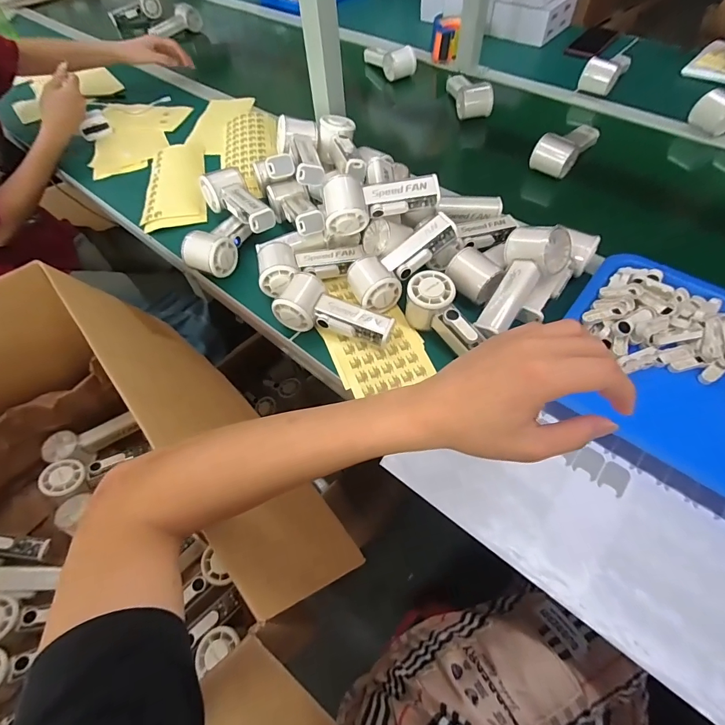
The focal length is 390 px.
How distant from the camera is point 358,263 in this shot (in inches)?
20.53

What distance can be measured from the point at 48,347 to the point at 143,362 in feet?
0.935

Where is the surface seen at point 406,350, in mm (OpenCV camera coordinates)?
(55, -16, 498)

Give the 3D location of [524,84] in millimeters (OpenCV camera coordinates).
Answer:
(369, -631, 894)

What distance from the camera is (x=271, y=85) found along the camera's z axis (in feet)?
6.813

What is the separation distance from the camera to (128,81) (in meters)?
1.007

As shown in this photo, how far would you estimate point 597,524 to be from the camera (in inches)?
15.09

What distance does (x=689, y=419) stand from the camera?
428 millimetres

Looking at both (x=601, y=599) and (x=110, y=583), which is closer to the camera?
(x=110, y=583)

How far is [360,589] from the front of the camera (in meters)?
1.003

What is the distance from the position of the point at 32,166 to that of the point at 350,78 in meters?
1.242

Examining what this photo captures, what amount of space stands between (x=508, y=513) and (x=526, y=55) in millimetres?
1103

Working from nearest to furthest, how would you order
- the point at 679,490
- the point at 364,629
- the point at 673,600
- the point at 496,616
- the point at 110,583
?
the point at 110,583 → the point at 673,600 → the point at 679,490 → the point at 496,616 → the point at 364,629

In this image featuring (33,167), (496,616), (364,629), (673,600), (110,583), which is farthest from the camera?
(364,629)

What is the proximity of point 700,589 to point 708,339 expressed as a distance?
27.1 centimetres

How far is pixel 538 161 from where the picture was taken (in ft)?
2.198

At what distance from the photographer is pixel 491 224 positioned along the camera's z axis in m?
0.576

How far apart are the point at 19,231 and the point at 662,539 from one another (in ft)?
3.701

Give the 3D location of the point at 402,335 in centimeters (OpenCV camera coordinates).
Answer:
(5.2, -3.5, 51.4)

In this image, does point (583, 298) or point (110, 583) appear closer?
point (110, 583)

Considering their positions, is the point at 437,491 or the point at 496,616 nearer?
the point at 437,491

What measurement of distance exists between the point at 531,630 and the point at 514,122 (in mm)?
1253

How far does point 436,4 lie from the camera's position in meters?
1.074
